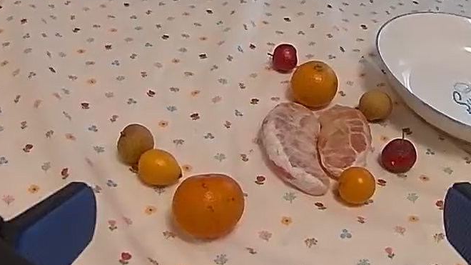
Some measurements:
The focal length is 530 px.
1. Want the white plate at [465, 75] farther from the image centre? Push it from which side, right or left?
left
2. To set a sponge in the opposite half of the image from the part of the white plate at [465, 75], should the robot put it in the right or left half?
left
